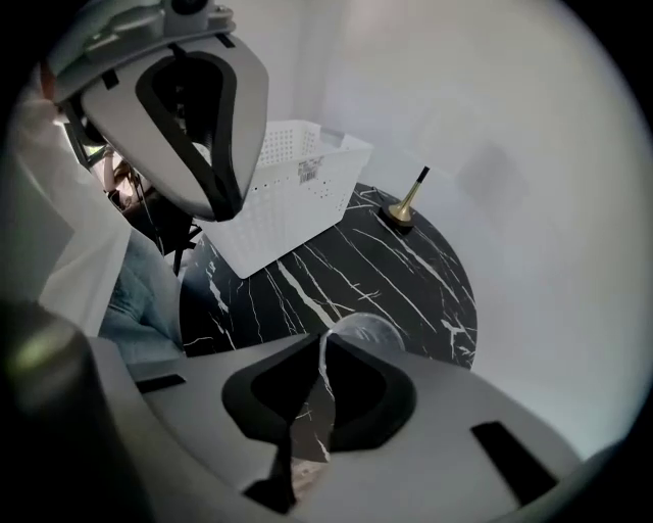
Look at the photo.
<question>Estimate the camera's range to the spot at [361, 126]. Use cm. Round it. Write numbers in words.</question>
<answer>Sixty centimetres.</answer>
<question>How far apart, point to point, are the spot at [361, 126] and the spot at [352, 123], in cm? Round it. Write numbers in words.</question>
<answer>Seven centimetres.</answer>
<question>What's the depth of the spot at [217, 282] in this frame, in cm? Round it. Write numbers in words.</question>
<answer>Twenty-eight centimetres.</answer>
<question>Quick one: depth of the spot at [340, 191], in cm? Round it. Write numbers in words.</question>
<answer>Thirty-one centimetres.</answer>
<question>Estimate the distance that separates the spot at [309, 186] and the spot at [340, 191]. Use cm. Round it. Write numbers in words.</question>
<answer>Ten centimetres.</answer>
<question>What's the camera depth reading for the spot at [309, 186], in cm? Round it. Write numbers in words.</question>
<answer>Twenty-four centimetres.</answer>
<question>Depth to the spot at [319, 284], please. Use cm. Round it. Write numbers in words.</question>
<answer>Thirty-two centimetres.</answer>
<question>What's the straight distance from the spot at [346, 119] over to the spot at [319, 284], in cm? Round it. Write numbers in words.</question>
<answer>Eighty-seven centimetres.</answer>
